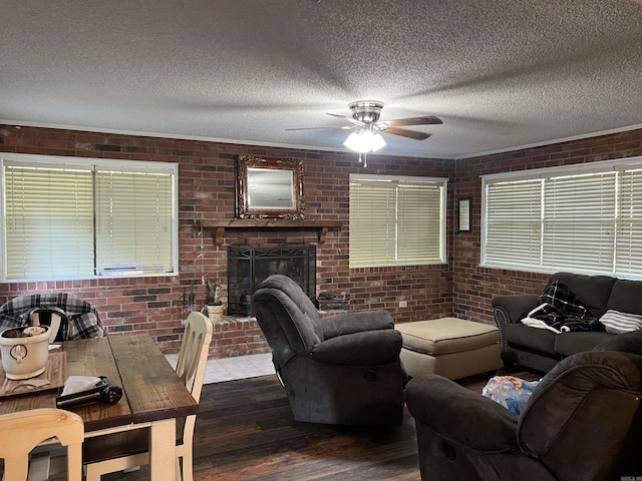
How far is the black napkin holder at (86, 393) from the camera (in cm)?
161.9
